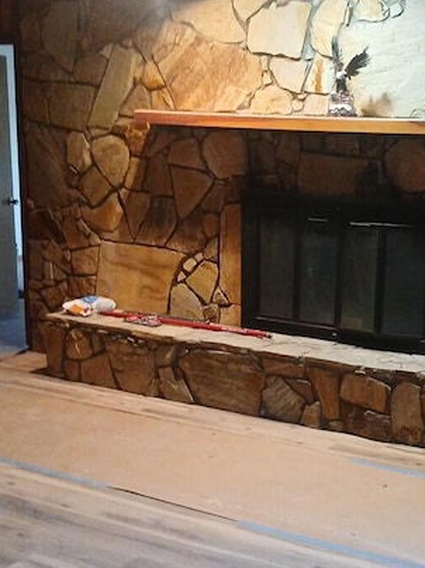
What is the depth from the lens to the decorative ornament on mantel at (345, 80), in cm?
409.0
